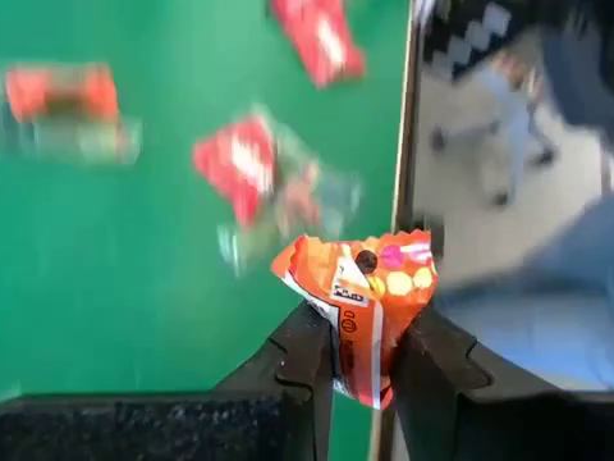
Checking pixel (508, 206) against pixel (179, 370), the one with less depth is pixel (179, 370).
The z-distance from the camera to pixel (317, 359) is 7 centimeters.
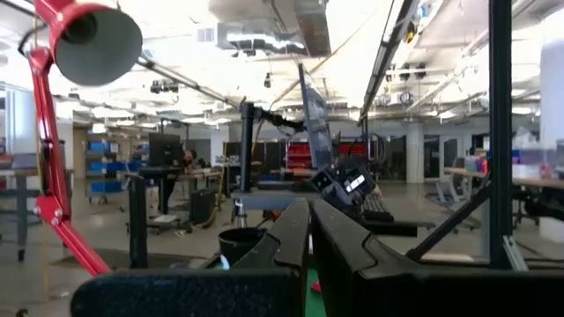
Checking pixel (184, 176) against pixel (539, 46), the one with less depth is pixel (539, 46).
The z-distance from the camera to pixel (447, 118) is 496 centimeters.
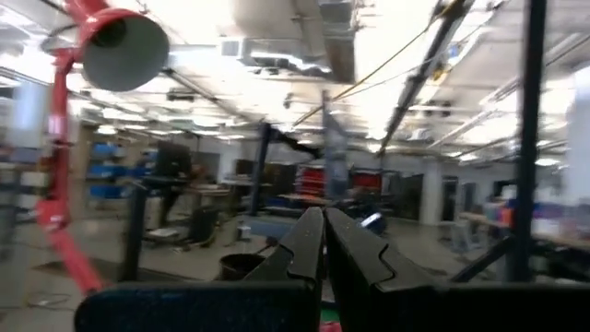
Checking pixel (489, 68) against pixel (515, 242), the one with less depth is pixel (515, 242).
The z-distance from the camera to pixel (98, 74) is 42 centimeters.
